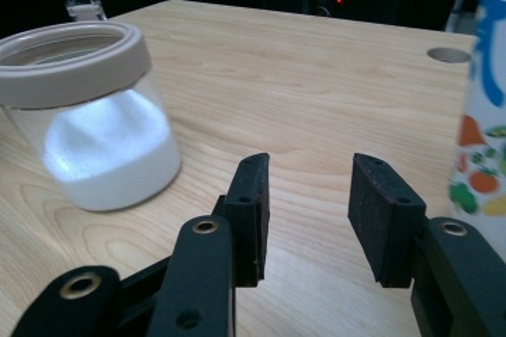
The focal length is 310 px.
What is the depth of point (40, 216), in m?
0.19
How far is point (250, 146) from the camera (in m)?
0.24
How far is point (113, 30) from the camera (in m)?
0.18
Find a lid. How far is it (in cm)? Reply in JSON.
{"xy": [58, 65], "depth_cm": 13.4}
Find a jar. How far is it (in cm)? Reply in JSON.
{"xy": [73, 89], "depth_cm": 13.9}
